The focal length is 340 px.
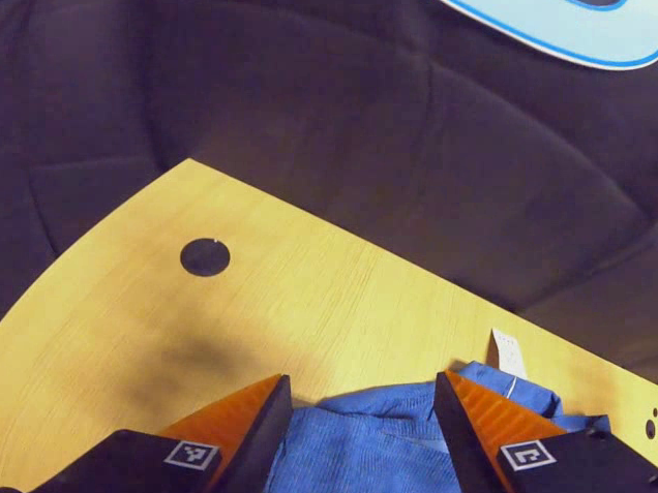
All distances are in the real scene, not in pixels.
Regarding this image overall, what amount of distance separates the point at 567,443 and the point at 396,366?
0.936ft

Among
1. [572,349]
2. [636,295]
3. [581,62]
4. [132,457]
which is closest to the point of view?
[132,457]

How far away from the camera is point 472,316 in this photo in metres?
0.41

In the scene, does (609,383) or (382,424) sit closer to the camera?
(382,424)

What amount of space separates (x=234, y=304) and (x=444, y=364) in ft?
0.83

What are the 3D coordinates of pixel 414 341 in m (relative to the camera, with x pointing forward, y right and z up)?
(0.361, 0.098, -0.126)

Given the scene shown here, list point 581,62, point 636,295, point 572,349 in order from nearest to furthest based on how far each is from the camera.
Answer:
point 581,62 < point 636,295 < point 572,349

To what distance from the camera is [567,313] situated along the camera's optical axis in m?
0.38

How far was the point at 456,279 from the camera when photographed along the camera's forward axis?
0.44 m

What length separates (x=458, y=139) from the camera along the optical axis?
307mm

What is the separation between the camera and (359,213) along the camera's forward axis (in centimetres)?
43.2

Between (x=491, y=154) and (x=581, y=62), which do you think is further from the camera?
(x=491, y=154)

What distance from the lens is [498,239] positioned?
371 mm

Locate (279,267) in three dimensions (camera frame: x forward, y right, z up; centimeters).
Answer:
(38.8, -5.8, -2.7)

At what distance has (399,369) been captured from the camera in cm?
33.1

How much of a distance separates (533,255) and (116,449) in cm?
43.8

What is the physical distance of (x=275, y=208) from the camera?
0.45 metres

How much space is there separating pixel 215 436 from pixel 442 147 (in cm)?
33.9

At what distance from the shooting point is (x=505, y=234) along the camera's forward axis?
362mm

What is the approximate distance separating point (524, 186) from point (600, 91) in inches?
6.02

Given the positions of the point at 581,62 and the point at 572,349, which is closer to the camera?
the point at 581,62

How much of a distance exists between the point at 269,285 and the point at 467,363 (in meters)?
0.26

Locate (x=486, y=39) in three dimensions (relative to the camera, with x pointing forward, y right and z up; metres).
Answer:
(0.218, 0.134, 0.217)
